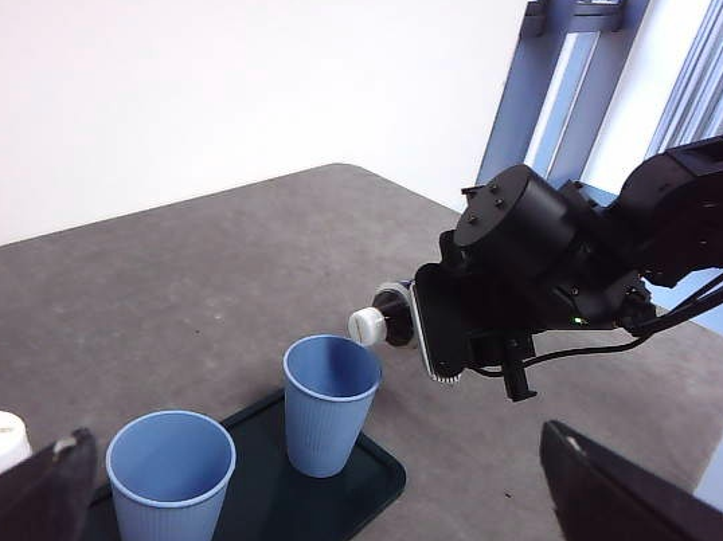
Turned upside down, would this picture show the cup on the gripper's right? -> Yes
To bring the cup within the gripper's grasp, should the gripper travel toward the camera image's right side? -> No
